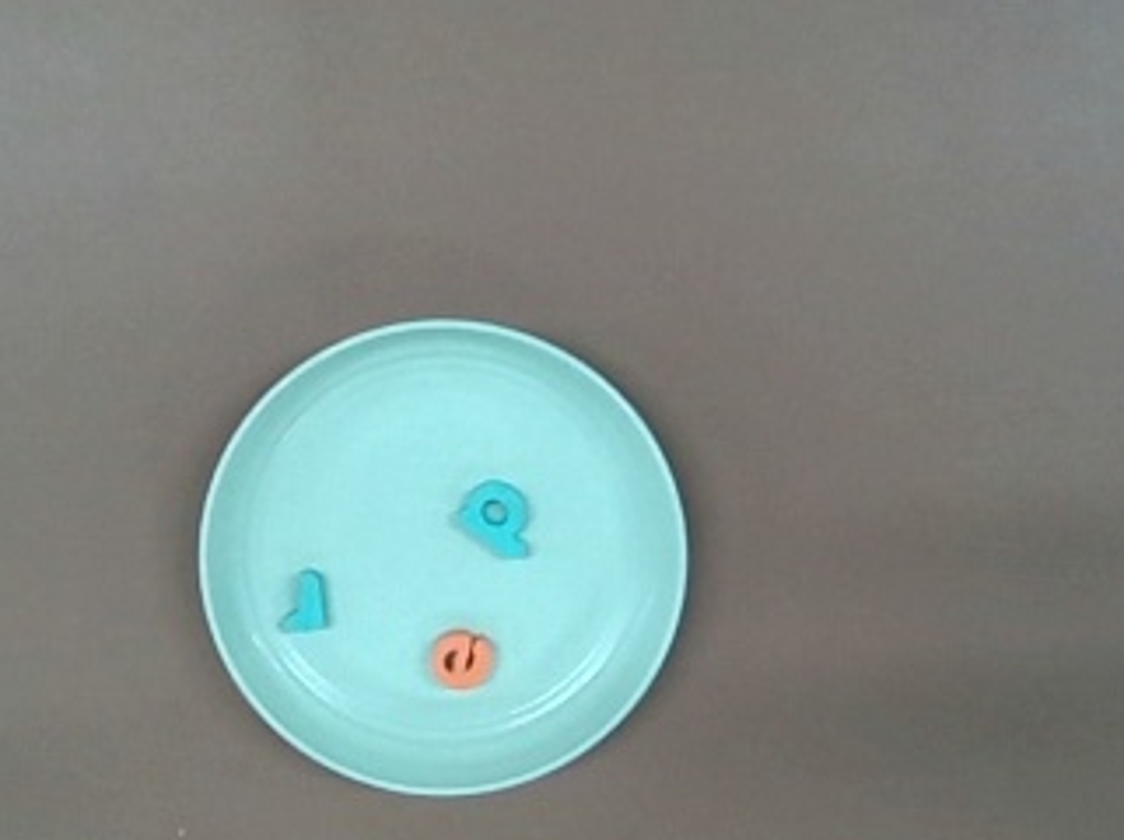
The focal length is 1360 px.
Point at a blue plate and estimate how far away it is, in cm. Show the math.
Location: (442, 533)
Edges: (201, 558), (684, 558)
Apparent size = 684 - 201 = 483 px
Actual size ~ 19.7 cm
Distance = focal length * actual size / apparent size = 1360 * 19.7 / 483 = 55.5 cm
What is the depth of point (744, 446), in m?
0.569
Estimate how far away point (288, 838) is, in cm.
59.6
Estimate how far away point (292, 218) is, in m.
0.556
